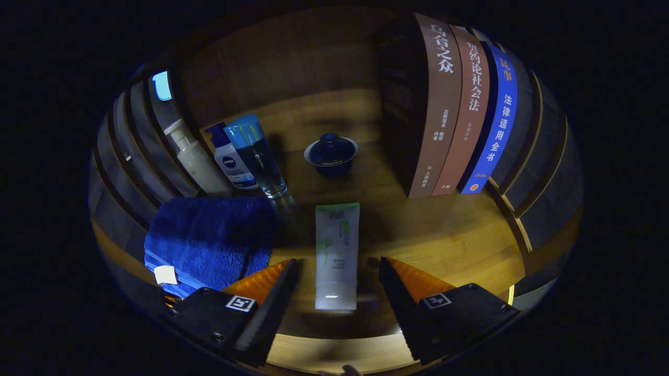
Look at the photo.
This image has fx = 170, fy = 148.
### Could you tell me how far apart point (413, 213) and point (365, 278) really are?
104 mm.

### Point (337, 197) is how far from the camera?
230 mm.

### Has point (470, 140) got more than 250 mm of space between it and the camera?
Nope.

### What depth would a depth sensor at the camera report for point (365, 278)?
150 mm.

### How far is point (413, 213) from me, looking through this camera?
194 mm.

